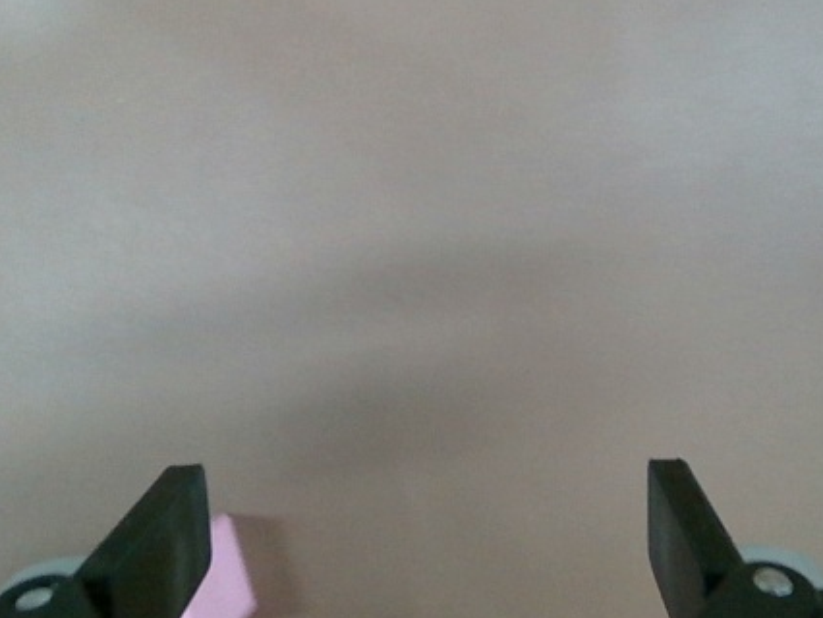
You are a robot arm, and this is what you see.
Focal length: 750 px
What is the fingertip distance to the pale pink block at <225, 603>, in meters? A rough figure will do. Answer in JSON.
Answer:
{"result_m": 0.36}
